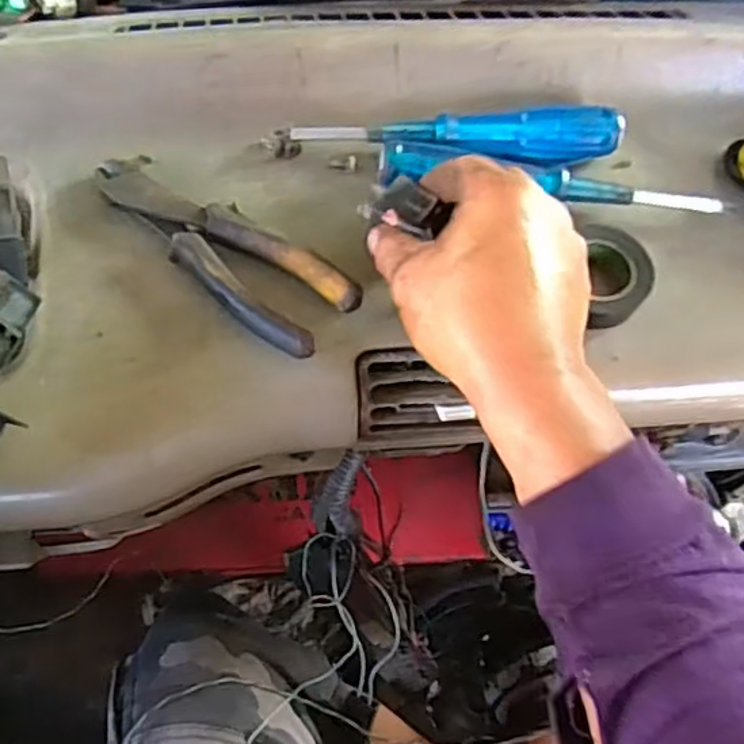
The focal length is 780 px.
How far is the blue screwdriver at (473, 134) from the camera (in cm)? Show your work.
Opposite edges: (283, 136), (625, 136)
Physical span across the view ≈ 19.6 cm
Span in pixels = 625 - 283 = 342 px
Depth = focal length · physical span / span in pixels = 780 · 19.6 / 342 = 44.7 cm
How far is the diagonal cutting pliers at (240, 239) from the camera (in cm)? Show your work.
Opposite edges: (112, 160), (343, 313)
Physical span across the view ≈ 15.3 cm
Span in pixels = √((343 - 112)² + (313 - 160)²) = 277 px
Depth = focal length · physical span / span in pixels = 780 · 15.3 / 277 = 43.1 cm
